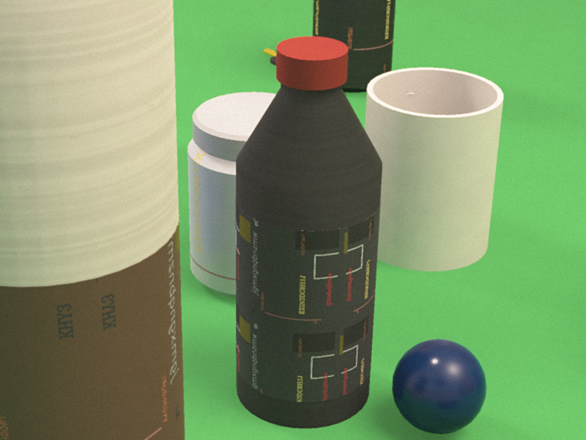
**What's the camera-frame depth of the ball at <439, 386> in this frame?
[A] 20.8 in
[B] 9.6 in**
[A]

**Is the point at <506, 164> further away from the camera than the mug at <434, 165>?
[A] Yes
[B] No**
[A]

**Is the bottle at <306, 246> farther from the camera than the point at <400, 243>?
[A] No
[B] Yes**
[A]

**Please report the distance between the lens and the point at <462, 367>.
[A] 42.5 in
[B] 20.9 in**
[B]

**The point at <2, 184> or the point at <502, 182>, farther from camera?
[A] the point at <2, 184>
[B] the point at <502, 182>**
[B]

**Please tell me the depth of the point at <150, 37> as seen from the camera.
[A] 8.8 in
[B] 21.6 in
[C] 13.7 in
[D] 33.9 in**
[C]

